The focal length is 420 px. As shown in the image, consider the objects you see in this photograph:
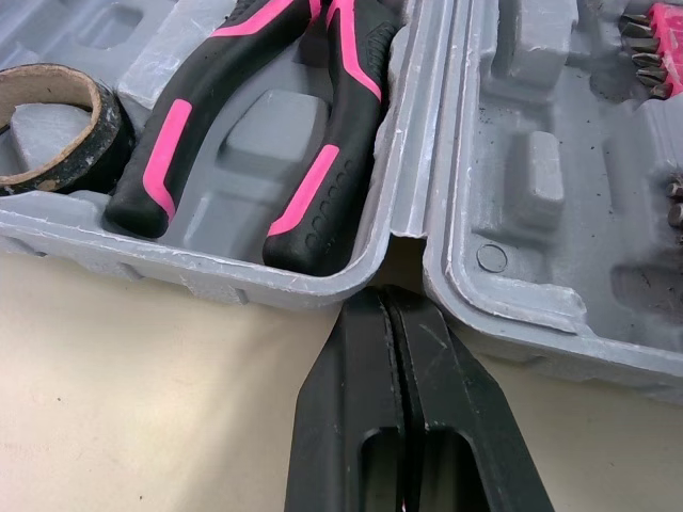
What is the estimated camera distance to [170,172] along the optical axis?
0.294 feet

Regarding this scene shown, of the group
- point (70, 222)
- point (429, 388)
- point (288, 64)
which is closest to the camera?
point (429, 388)

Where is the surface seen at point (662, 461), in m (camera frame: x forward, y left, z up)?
(0.095, -0.072, -0.046)

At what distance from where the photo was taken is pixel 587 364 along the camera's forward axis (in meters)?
0.081

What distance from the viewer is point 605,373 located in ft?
0.275

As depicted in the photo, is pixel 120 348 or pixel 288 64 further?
pixel 288 64

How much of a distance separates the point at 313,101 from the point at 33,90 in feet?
0.240

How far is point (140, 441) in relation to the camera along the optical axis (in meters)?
0.092

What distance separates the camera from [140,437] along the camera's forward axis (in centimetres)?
9.2

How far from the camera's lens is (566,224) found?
0.110m

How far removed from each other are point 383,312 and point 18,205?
0.075m

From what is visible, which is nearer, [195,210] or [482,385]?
[482,385]

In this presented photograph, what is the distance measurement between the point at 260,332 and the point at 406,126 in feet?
0.202

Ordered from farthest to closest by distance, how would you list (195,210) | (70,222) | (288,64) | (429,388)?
1. (288,64)
2. (195,210)
3. (70,222)
4. (429,388)

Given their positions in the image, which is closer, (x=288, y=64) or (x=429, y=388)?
(x=429, y=388)

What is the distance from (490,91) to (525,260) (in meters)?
0.056

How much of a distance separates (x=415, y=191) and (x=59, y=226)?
0.072m

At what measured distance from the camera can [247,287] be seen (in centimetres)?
8.2

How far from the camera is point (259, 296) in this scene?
8.5 cm

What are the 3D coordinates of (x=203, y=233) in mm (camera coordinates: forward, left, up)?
(103, 34, 6)

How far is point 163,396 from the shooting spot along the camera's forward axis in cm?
9.6

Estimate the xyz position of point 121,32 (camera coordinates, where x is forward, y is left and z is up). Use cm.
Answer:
(13.4, 7.2, 7.2)

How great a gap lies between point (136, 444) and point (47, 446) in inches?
0.74
